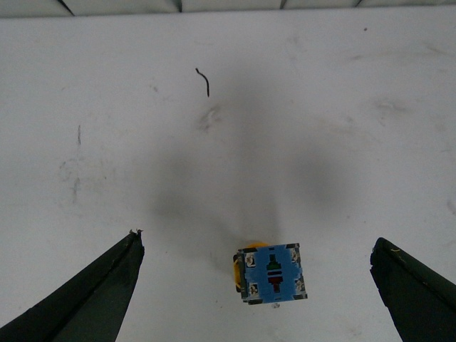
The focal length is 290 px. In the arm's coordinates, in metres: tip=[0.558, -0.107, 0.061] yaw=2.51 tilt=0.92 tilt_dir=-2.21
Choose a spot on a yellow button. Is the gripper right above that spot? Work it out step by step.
Yellow button: pixel (275, 273)
Going straight down, the gripper lands at: (241, 256)
Offset right in the picture ≈ 0.019 m
Offset up in the picture ≈ -0.009 m
Picture right, in the arm's axes = (cos(yaw), sin(yaw)) = (cos(2.51), sin(2.51)) = (-0.807, 0.590)
Picture up, in the arm's axes = (-sin(yaw), cos(yaw)) = (-0.590, -0.807)
Move = offset right · picture right + offset up · picture up = 0.019 · (-0.807, 0.590) + (-0.009) · (-0.590, -0.807) = (-0.010, 0.018) m
Target = tip + move = (0.558, -0.107) + (-0.010, 0.018) = (0.548, -0.089) m
Length of the move = √((-0.010)² + 0.018²) = 0.021 m
Lined up (within 0.02 m)? 0.021 ≥ 0.02, so no
